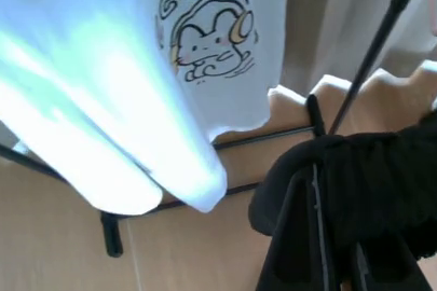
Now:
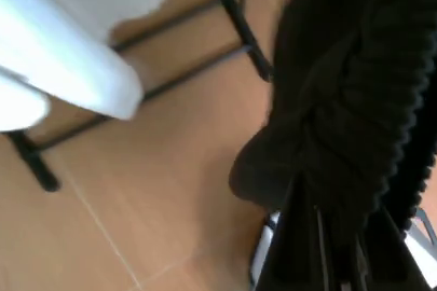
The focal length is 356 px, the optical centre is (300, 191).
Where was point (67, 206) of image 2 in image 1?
[121, 274]
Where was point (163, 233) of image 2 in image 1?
out of view
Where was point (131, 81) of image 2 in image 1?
[222, 182]
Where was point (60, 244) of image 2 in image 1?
out of view
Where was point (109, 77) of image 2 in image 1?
[208, 177]
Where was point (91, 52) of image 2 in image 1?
[203, 156]
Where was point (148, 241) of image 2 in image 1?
out of view
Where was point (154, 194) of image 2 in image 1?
[202, 284]
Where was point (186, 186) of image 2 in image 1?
[233, 285]
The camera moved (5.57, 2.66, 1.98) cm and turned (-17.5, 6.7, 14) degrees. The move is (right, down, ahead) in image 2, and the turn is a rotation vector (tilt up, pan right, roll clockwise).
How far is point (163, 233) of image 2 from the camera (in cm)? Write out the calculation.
In image 1: out of view, so can't triangulate
Depth ≈ 116.6 cm
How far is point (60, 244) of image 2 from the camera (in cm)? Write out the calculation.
In image 1: out of view, so can't triangulate
Depth ≈ 110.7 cm
